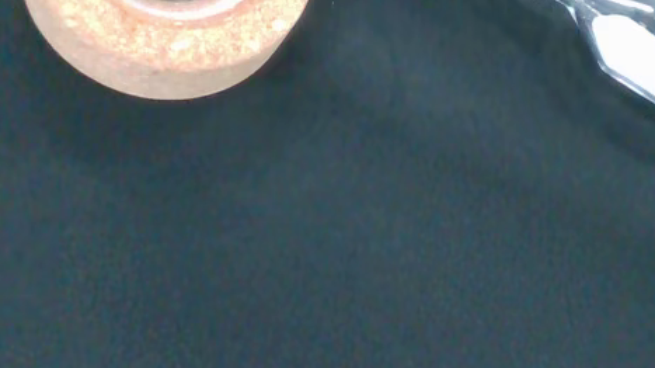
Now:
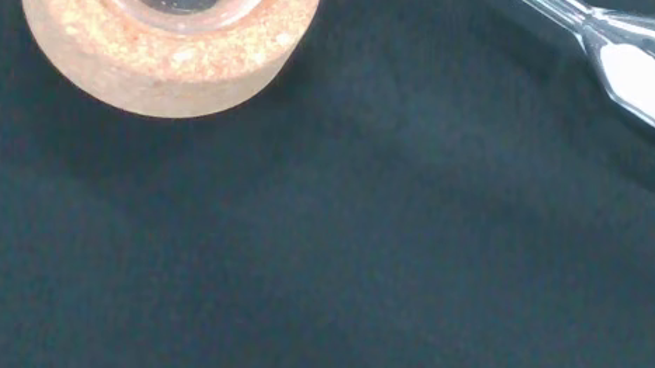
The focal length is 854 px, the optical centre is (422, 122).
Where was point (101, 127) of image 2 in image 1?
[103, 110]
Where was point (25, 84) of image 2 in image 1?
[27, 70]
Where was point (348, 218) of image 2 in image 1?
[344, 194]
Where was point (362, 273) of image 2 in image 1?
[358, 247]
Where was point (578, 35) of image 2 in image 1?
[570, 8]
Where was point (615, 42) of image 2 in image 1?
[606, 14]
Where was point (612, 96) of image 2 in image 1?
[603, 67]
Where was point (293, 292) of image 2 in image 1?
[292, 267]
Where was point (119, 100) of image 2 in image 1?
[120, 85]
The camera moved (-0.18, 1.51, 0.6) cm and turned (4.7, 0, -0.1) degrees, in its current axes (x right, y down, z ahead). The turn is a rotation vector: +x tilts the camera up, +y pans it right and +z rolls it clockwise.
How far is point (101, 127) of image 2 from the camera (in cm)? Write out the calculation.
Same point in image 1: (103, 110)
Lens distortion: small
Without the rotation = (103, 110) rotated by (-4.7, 0, 0.1) degrees = (102, 180)
Shift in y = 180 − 127 = 53 px
Pixels from centre = 180 − 122 = 58 px
Depth = (focal length × move down − pixels from centre × move ahead) ÷ shift = (854 × 1.51 − 58 × 0.6) ÷ 53 = (1289.54 − 34.8) ÷ 53 = 1254.74 ÷ 53 = 23.7 cm
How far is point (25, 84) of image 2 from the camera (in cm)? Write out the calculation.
Same point in image 1: (27, 70)
Lens distortion: small
Without the rotation = (27, 70) rotated by (-4.7, 0, 0.1) degrees = (28, 139)
Shift in y = 139 − 84 = 55 px
Pixels from centre = 139 − 122 = 17 px
Depth = (focal length × move down − pixels from centre × move ahead) ÷ shift = (854 × 1.51 − 17 × 0.6) ÷ 55 = (1289.54 − 10.2) ÷ 55 = 1279.34 ÷ 55 = 23.3 cm
